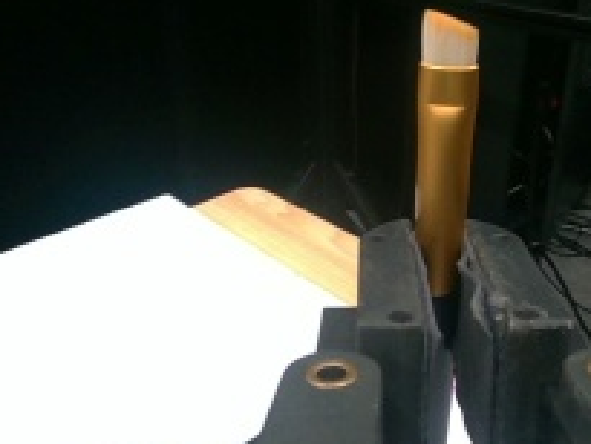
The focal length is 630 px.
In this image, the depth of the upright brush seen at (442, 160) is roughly 0.10 m.
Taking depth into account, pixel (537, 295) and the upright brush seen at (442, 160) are 0.03 m apart.
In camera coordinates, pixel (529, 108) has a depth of 1.52 m.
